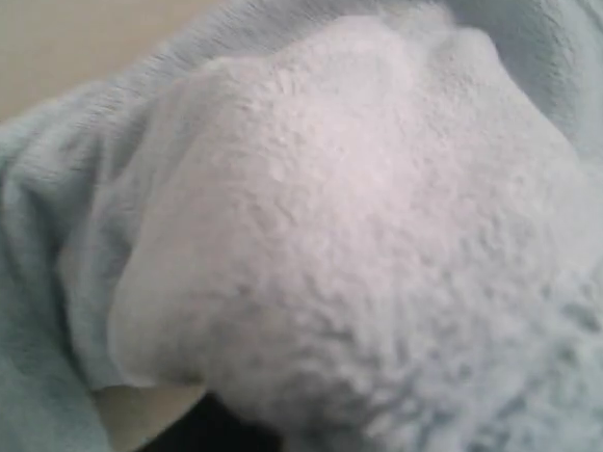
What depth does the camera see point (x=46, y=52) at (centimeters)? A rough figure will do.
27 centimetres

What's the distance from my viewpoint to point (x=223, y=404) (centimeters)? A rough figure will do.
7 centimetres

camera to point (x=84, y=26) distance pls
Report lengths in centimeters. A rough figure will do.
27 centimetres

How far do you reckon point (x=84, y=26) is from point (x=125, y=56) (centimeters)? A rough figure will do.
3 centimetres

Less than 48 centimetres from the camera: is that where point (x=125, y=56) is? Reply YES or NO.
YES

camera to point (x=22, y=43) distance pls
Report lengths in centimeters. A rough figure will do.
27 centimetres

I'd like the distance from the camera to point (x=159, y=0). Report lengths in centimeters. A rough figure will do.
26 centimetres

